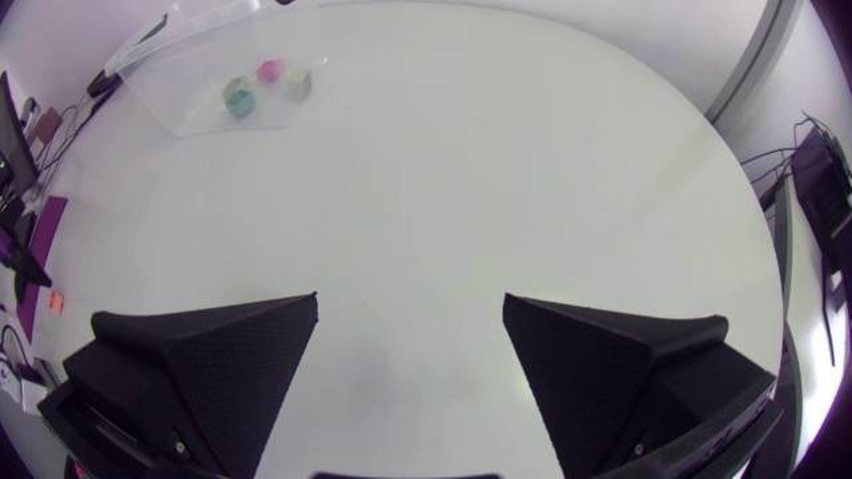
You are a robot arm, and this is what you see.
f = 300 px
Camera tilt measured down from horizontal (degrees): 65
